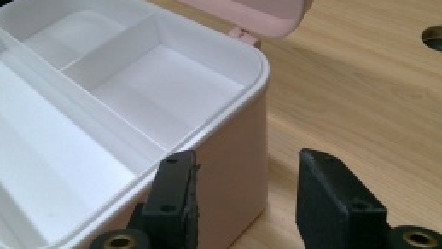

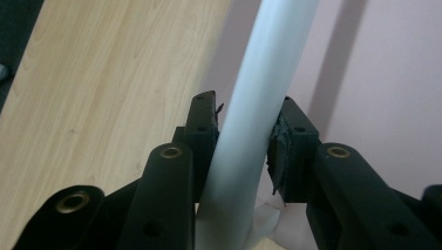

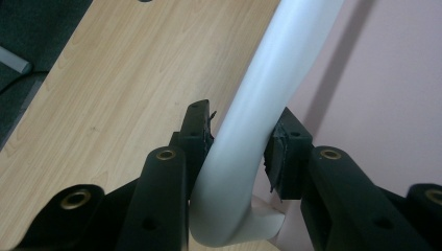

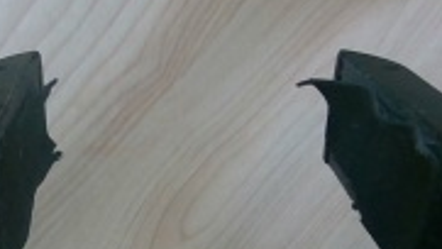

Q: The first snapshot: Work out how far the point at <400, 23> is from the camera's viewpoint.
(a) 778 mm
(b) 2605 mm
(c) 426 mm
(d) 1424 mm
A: c
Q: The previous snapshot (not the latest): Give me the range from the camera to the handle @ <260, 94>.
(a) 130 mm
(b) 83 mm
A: b
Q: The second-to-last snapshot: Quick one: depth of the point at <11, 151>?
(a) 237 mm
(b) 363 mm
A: b
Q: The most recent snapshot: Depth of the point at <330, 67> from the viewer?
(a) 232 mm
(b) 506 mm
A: a
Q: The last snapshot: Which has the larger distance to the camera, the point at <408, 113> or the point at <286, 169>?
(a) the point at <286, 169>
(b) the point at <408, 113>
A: a
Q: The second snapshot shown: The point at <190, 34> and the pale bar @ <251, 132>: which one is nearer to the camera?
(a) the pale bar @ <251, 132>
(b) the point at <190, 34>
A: a
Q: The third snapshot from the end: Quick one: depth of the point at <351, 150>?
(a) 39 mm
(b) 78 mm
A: b
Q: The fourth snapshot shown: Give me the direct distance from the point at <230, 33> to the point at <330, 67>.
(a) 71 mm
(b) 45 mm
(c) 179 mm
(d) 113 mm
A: b
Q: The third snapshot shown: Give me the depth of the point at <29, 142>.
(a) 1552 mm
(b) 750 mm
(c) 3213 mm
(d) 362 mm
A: d
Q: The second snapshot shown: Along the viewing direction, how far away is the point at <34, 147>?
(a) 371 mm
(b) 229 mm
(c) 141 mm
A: a
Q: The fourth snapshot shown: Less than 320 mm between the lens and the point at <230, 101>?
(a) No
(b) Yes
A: b
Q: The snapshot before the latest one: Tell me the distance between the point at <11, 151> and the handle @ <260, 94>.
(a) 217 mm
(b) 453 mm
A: b
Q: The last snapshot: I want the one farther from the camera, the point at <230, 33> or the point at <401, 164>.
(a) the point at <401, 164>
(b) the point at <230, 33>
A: b
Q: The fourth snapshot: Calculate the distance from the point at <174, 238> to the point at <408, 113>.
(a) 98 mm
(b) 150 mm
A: b
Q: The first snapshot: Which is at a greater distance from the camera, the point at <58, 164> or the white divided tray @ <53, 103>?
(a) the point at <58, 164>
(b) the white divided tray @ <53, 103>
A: b
